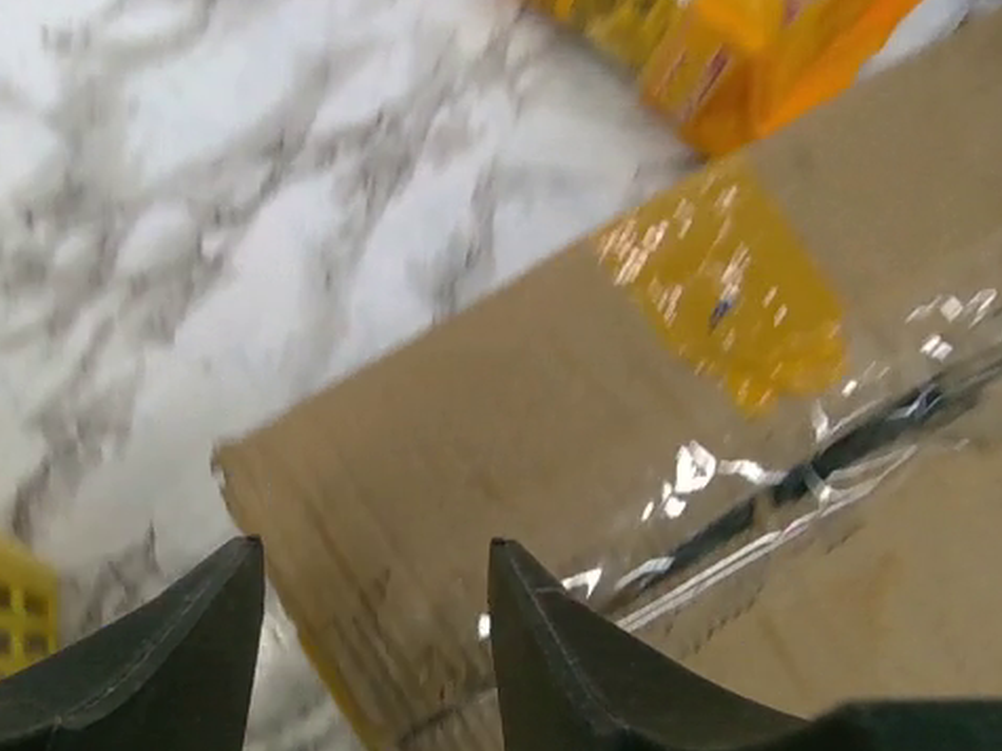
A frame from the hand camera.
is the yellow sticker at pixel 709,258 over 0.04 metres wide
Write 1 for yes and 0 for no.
1

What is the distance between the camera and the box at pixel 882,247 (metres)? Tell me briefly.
About 0.209 metres from the camera.

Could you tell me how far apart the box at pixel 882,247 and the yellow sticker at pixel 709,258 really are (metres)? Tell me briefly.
They're about 0.046 metres apart.

